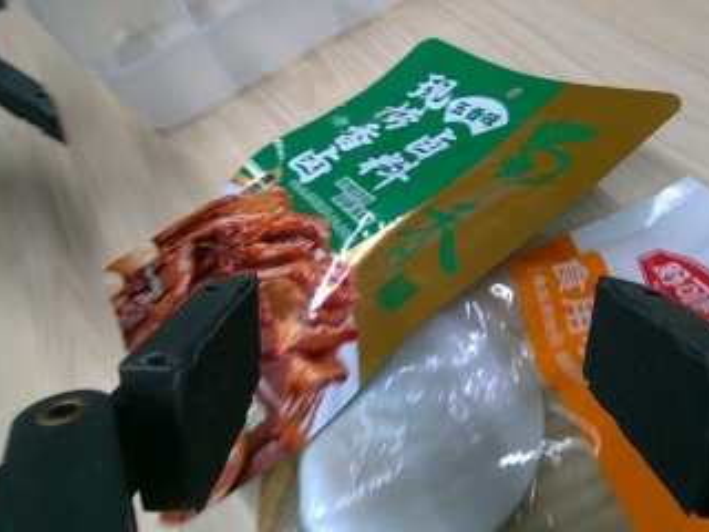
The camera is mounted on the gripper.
> How far off is the spot at pixel 220,298 from whoever took this picture in cm?
8.6 cm
> Straight-line distance, the spot at pixel 364,453 to the spot at pixel 220,298 in cm?
8.2 cm
> Need to know how much deeper the spot at pixel 67,238 is than the spot at pixel 273,482. (in cm)
11.7 cm
> Quick one: the spot at pixel 275,360 or the spot at pixel 56,218, which is farther out from the camera?
the spot at pixel 56,218
> I need the actual distance from the spot at pixel 67,238 to the spot at pixel 56,218, not the on-screen one. (in cm)
2.0 cm
> Which is the far one, the spot at pixel 364,453 or the spot at pixel 249,116?
the spot at pixel 249,116
